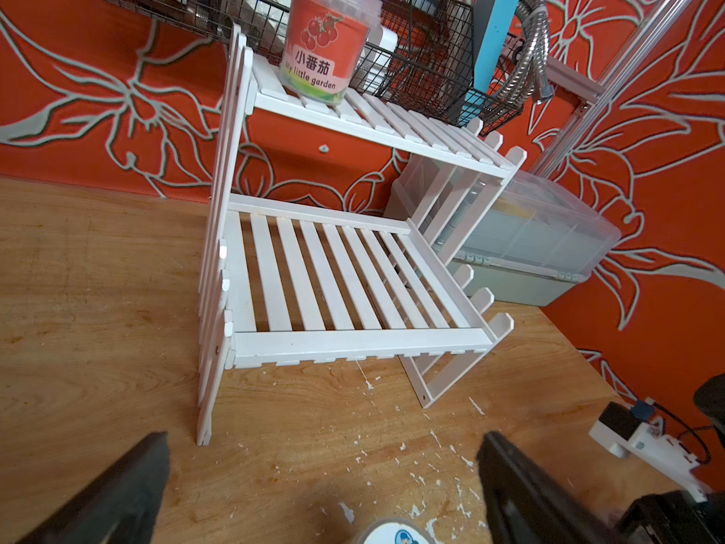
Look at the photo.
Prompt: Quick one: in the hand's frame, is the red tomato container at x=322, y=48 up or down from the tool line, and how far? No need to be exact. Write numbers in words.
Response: twelve centimetres up

